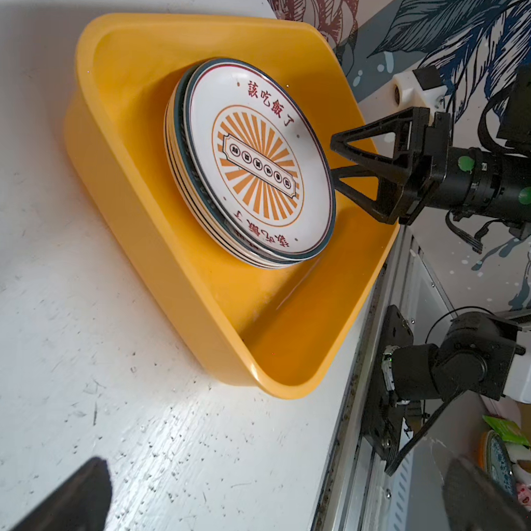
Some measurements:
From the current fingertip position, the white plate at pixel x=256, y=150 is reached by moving 15 mm to the left, 36 mm up and 275 mm forward.
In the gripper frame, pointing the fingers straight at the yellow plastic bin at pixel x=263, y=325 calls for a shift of 9 mm to the left and 96 mm down.
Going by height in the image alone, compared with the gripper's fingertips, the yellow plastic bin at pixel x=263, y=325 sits higher.
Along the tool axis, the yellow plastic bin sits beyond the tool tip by 204 mm.
